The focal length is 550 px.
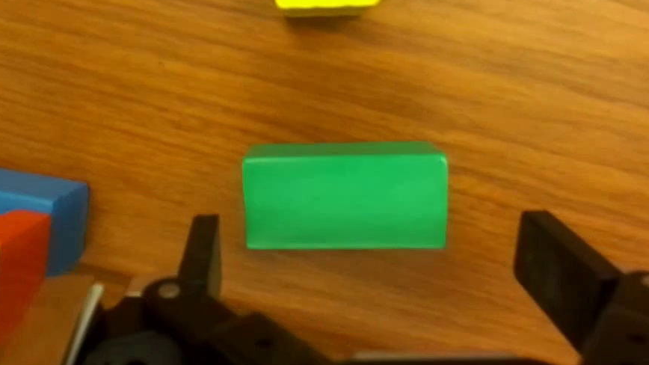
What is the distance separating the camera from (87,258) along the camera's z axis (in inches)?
8.01

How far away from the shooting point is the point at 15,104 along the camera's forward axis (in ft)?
0.625

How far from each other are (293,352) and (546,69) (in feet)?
0.468

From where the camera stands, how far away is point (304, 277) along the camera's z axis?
0.673 feet

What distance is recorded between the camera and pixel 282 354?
0.087 meters

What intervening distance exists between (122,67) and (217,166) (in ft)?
0.159

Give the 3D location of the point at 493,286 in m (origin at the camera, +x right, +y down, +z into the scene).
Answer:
(0.061, 0.038, 0.206)

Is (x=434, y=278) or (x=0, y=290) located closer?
(x=0, y=290)

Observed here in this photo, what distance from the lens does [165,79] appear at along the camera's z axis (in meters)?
0.189

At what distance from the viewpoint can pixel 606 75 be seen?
0.189 meters

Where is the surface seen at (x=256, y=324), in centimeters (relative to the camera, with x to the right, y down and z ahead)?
(-1.2, 2.5, 9.5)

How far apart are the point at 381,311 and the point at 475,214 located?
0.163 feet

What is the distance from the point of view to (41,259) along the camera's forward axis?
0.165 metres

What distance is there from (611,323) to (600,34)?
0.120 metres

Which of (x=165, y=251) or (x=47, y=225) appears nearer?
(x=47, y=225)

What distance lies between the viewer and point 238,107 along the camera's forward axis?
19.1 centimetres

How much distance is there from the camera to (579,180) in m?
0.197

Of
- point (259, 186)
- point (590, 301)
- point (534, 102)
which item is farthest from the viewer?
point (534, 102)

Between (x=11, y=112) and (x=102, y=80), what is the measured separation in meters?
0.037

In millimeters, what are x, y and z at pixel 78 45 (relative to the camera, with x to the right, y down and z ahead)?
(-86, -48, 186)

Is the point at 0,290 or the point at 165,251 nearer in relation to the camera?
the point at 0,290

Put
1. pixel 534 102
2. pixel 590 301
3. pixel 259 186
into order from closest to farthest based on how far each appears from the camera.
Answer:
pixel 590 301 < pixel 259 186 < pixel 534 102

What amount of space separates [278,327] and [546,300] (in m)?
0.087
